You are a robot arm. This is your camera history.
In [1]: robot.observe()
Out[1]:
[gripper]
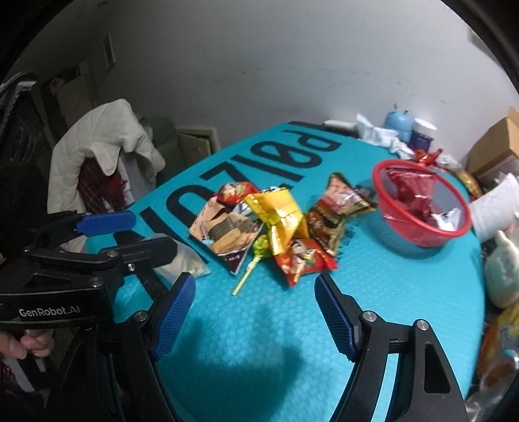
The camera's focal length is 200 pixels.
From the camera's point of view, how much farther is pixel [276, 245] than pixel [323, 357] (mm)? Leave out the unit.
62

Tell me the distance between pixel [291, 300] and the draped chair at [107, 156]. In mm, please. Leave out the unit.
743

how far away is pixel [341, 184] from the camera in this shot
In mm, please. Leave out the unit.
222

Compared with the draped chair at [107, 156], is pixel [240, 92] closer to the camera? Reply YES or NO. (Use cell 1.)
NO

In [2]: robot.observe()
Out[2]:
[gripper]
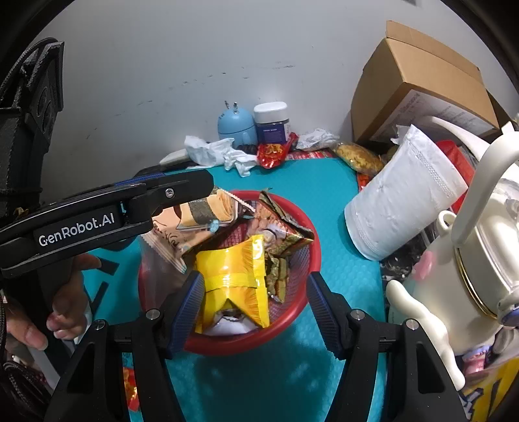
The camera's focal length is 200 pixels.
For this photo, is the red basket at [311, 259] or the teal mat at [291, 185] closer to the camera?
red basket

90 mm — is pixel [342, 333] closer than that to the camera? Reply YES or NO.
YES

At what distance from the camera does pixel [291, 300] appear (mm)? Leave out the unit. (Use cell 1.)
192

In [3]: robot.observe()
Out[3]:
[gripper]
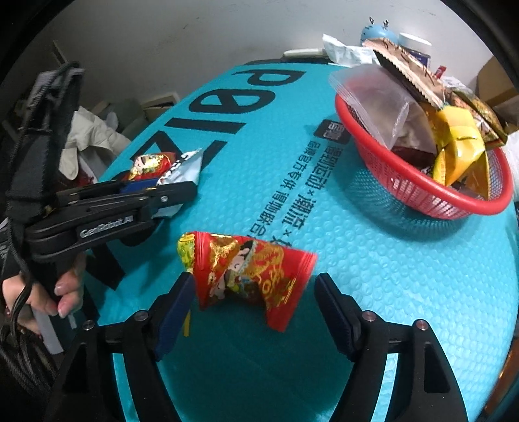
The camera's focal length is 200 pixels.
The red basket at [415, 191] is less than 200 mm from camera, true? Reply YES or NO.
YES

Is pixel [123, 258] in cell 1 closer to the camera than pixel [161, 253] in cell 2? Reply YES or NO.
YES

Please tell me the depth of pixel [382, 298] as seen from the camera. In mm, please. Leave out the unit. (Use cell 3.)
104

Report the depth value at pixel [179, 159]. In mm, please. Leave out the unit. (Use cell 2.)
449

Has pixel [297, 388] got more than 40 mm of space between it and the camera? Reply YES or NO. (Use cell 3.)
YES

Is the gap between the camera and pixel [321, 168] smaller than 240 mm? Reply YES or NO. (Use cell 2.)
NO

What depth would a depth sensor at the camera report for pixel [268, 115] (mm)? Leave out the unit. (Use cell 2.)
351

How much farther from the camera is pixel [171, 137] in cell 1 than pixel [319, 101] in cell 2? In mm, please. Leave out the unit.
731

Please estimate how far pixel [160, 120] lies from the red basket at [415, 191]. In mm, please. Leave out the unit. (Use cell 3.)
405

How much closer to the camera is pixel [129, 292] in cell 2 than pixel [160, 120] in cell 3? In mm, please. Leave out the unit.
92

